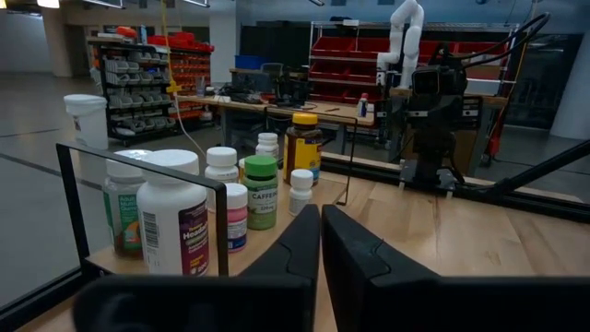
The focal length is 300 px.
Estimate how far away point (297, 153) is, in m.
0.57
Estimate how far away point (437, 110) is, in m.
0.53
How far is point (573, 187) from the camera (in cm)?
304.6
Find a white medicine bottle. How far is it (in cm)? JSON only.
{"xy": [171, 198], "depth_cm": 27.4}
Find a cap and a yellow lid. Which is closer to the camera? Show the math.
Cap: at (261, 164), depth ≈ 39.4 cm
Yellow lid: at (301, 118), depth ≈ 56.2 cm
Depths: 39.4 < 56.2
Closer: cap
